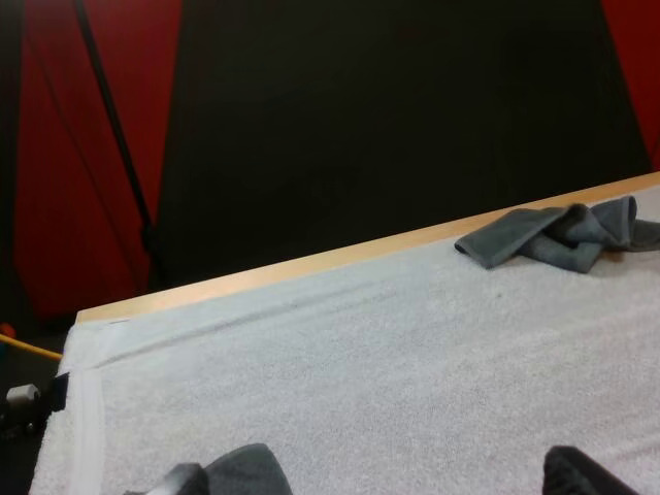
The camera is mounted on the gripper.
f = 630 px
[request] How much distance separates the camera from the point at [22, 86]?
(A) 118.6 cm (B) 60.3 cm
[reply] (A)
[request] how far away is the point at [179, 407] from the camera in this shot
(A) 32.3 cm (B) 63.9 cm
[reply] (B)
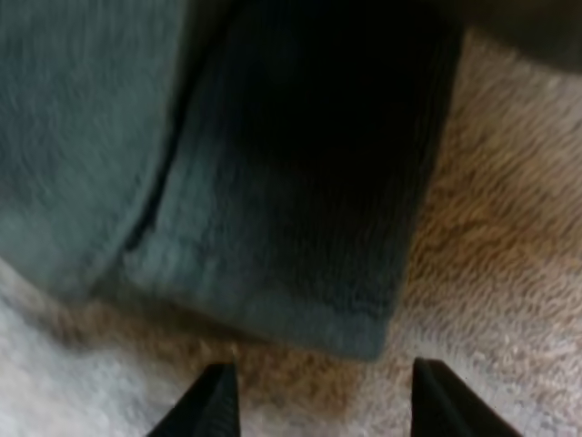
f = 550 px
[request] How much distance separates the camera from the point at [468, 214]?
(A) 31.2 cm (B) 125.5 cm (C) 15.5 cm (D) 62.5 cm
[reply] (C)
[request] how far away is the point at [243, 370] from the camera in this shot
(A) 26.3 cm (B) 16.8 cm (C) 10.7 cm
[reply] (B)
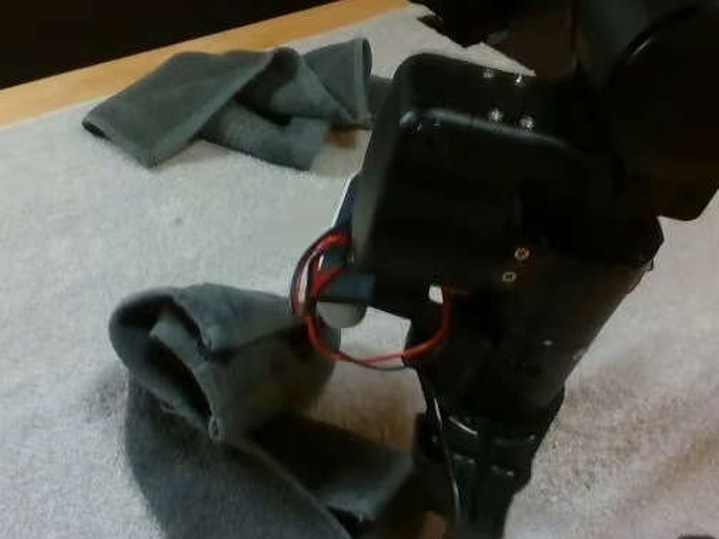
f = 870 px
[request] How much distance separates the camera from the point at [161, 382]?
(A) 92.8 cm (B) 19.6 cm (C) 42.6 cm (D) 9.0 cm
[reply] (C)
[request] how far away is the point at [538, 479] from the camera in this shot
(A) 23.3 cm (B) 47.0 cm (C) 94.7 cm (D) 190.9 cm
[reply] (B)
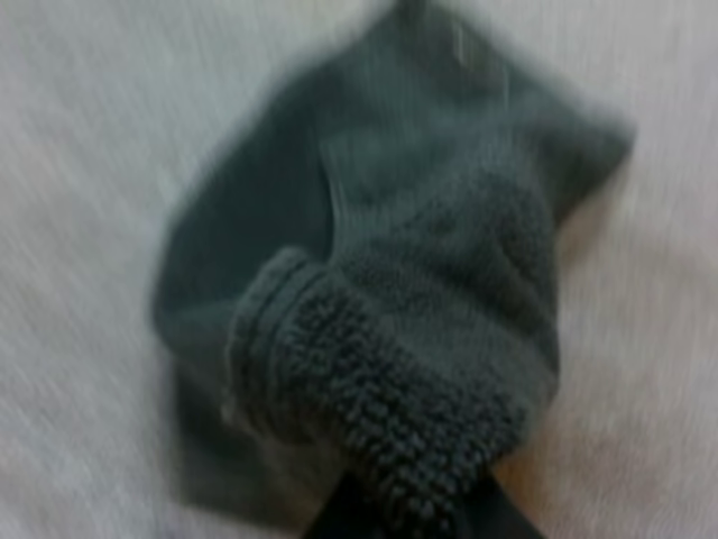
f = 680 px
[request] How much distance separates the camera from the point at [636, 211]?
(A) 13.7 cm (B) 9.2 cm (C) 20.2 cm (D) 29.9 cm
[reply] (D)
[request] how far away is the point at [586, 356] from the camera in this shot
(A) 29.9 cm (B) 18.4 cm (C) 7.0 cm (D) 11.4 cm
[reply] (A)
